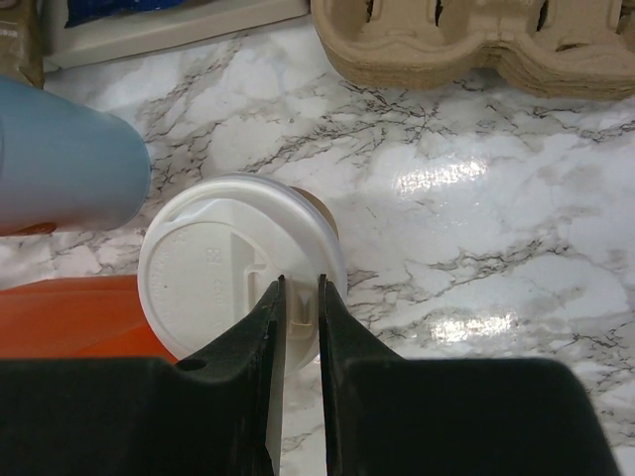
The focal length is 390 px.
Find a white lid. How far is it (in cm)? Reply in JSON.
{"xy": [239, 230], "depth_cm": 14.3}
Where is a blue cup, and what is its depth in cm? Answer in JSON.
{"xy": [73, 161], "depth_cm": 26.1}
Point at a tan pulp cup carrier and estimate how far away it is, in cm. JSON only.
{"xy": [523, 44], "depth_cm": 21.2}
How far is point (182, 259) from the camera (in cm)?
15.3
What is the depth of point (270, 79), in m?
0.32
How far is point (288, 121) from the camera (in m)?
0.32
